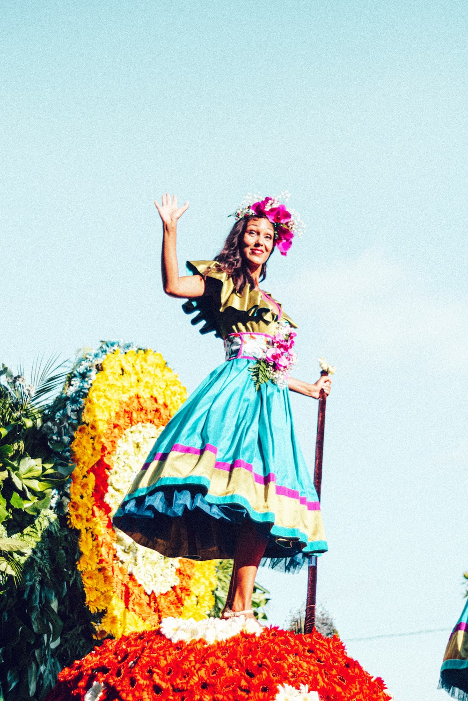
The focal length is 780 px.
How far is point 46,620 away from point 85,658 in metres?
1.17

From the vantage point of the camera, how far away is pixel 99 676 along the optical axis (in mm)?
4027

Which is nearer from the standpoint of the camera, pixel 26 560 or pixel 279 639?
pixel 279 639

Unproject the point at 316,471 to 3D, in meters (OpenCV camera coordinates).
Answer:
(0.56, 0.82, 5.31)

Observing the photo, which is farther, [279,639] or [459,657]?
[459,657]

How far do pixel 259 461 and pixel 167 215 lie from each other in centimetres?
167

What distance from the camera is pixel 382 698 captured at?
3848 millimetres

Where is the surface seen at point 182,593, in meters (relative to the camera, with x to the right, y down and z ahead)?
(-0.43, 2.03, 6.54)

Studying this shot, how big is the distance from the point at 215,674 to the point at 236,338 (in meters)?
2.34

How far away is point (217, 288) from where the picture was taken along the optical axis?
541cm

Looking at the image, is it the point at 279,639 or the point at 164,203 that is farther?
the point at 164,203

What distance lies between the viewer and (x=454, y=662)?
17.1 ft

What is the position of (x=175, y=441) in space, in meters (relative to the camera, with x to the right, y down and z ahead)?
(-0.35, 0.55, 4.68)

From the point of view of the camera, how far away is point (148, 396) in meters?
6.77

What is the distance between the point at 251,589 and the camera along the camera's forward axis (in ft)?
15.0

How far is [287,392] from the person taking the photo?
17.5 feet

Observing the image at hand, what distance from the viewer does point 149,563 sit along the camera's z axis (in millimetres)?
6363

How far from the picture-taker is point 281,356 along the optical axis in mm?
5207

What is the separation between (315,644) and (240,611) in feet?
2.06

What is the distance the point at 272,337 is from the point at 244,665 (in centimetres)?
234

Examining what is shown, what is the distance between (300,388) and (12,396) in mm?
2220
